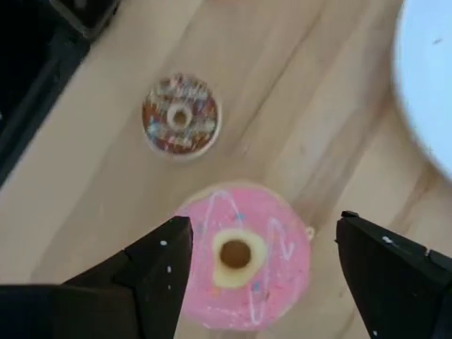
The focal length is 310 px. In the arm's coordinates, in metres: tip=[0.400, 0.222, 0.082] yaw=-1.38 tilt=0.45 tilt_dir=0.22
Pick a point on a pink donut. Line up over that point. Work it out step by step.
Pink donut: pixel (238, 254)
Going straight down, the gripper lands at: (256, 215)
Offset right in the image: about -0.009 m
Offset up in the image: about -0.024 m
Image right, in the arm's axes = (cos(yaw), sin(yaw)) = (cos(-1.38), sin(-1.38)) = (0.190, -0.982)
Image up, in the arm's axes = (-sin(yaw), cos(yaw)) = (0.982, 0.190)
Move = offset right * image right + offset up * image up = -0.009 * (0.190, -0.982) + (-0.024) * (0.982, 0.190) = (-0.025, 0.004) m
Goal = tip + move = (0.400, 0.222) + (-0.025, 0.004) = (0.375, 0.226) m
Length of the move = sqrt((-0.025)^2 + 0.004^2) = 0.025 m
Lined up before moving (within 0.02 m)? 0.025 >= 0.02, so no
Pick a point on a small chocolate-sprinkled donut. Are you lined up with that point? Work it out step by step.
Small chocolate-sprinkled donut: pixel (179, 115)
Going straight down, the gripper lands at: (256, 215)
Offset right in the image: about -0.043 m
Offset up in the image: about 0.055 m
Image right, in the arm's axes = (cos(yaw), sin(yaw)) = (cos(-1.38), sin(-1.38)) = (0.190, -0.982)
Image up, in the arm's axes = (-sin(yaw), cos(yaw)) = (0.982, 0.190)
Move = offset right * image right + offset up * image up = -0.043 * (0.190, -0.982) + 0.055 * (0.982, 0.190) = (0.046, 0.053) m
Goal = tip + move = (0.400, 0.222) + (0.046, 0.053) = (0.446, 0.275) m
Length of the move = sqrt(0.046^2 + 0.053^2) = 0.070 m
Lined up (within 0.02 m)? 0.070 >= 0.02, so no
